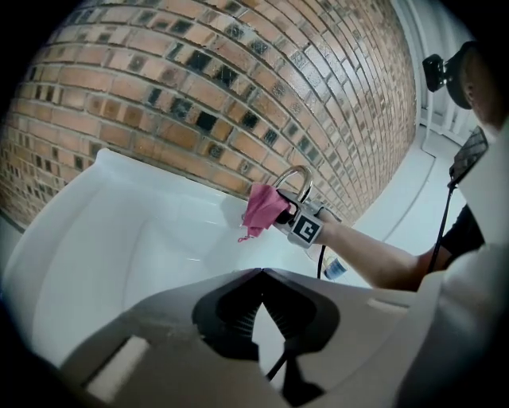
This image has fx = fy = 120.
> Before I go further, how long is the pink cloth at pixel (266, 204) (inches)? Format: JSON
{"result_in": 5.2}
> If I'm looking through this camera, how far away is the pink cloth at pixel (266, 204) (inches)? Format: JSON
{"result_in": 12.3}
